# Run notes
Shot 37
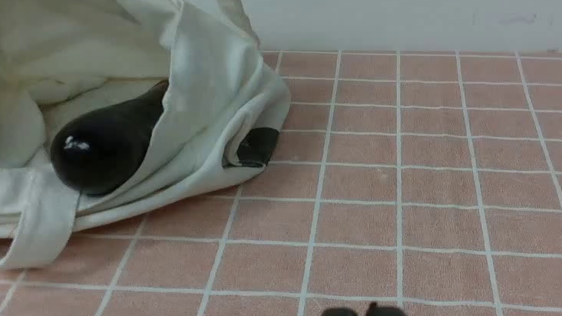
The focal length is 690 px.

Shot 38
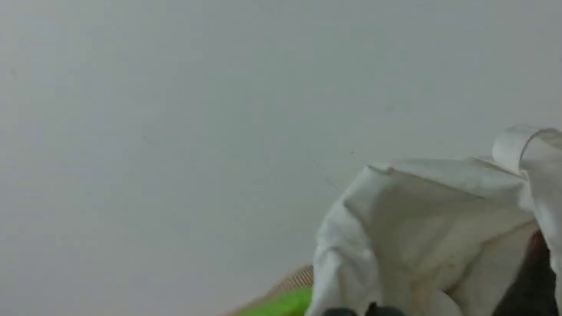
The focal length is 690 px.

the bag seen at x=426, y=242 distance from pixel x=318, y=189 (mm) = 177
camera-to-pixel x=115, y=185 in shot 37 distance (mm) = 365
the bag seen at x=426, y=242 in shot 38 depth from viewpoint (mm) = 521
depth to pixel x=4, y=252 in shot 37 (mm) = 375
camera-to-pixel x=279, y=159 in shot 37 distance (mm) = 452
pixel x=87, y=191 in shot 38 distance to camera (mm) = 756
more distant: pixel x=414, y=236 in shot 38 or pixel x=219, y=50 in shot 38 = pixel x=219, y=50 in shot 38
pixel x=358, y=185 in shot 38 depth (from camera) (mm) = 478
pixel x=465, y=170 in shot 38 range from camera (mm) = 472
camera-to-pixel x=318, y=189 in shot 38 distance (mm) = 679
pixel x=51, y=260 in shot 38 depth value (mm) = 837
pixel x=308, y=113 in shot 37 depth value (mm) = 499
